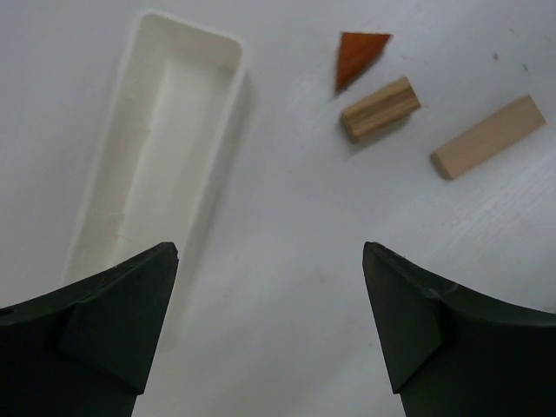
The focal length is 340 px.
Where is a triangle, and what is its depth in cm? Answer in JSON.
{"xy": [360, 48], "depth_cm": 27.7}
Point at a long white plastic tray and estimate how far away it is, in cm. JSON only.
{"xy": [161, 165], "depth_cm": 33.0}
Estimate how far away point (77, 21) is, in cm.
32.9
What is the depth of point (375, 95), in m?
0.28
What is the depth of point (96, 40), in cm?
32.8
